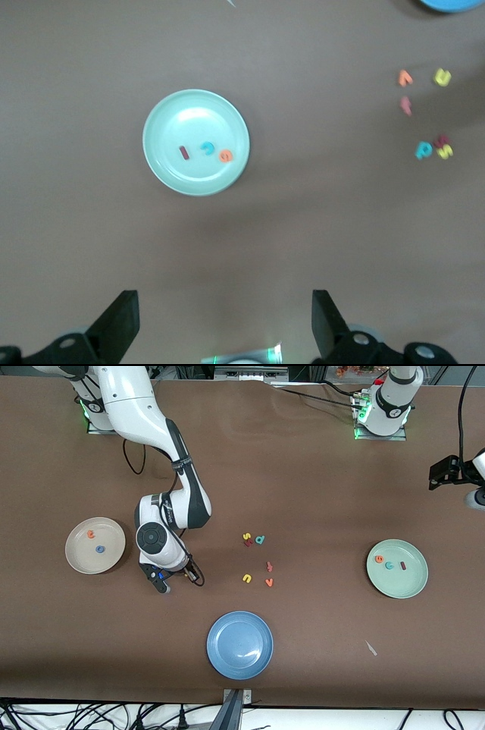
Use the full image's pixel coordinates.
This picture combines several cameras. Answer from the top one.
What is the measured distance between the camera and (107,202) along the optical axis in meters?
0.593

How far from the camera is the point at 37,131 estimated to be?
55.5 cm

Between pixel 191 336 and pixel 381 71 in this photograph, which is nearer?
pixel 381 71

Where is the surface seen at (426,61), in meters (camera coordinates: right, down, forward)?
(0.342, -0.233, 0.548)

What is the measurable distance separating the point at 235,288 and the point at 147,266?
19.8 centimetres

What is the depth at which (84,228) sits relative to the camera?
1.985 ft

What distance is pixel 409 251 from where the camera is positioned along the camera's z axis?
643 millimetres

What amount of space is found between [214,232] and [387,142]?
39.6cm

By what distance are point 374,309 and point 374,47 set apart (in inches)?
22.10

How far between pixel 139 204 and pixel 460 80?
67.6 cm

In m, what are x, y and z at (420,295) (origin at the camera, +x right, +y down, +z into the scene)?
(0.406, 0.254, 0.672)

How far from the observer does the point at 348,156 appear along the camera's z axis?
23.13 inches

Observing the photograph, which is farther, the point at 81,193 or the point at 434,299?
the point at 434,299

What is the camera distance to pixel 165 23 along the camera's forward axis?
517 millimetres

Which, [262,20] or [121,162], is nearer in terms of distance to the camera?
[262,20]

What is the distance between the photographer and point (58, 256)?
2.029 ft

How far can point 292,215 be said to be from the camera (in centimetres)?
61.3
